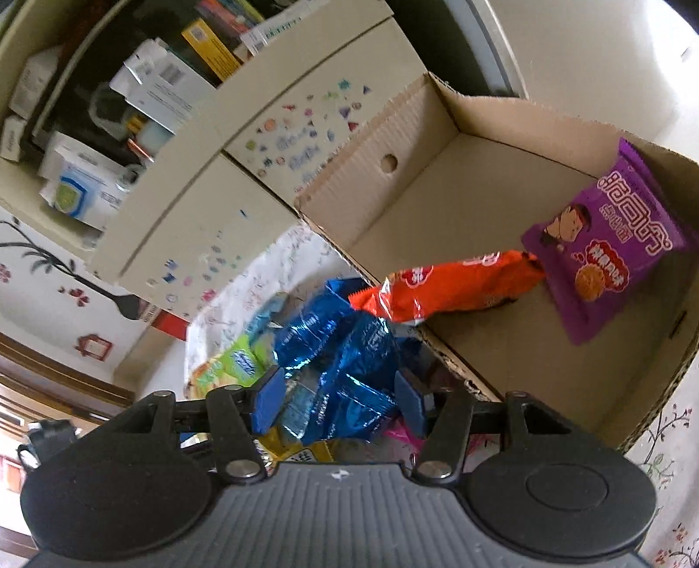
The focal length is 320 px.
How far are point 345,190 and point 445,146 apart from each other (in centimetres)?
12.3

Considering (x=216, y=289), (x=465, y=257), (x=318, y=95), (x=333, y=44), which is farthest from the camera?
(x=216, y=289)

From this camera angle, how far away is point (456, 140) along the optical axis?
0.976 feet

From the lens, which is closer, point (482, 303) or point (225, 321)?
point (482, 303)

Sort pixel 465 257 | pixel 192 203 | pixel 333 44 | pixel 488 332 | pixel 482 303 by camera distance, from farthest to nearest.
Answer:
pixel 192 203 → pixel 333 44 → pixel 465 257 → pixel 488 332 → pixel 482 303

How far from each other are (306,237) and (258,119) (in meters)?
0.163

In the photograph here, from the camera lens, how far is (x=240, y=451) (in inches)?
2.42

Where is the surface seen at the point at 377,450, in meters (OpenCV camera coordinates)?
(0.028, 0.113, 0.222)

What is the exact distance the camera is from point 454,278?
0.503 feet

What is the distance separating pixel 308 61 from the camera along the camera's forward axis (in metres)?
0.296

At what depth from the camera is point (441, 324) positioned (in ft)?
0.739

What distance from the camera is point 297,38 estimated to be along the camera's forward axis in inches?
10.75

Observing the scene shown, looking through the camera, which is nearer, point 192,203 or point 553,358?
point 553,358

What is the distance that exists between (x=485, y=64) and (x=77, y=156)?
57.1cm

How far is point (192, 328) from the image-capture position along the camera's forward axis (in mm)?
503

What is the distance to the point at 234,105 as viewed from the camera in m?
0.309

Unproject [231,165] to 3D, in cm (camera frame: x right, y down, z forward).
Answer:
(-13.3, -16.2, 36.0)

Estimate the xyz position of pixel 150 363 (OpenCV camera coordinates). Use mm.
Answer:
(-824, 285, 1227)

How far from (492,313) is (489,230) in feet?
0.240

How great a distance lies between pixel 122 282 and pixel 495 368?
49.3cm

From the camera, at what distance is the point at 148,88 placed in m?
0.255

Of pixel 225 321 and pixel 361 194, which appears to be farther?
pixel 225 321

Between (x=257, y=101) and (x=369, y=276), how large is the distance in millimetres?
255
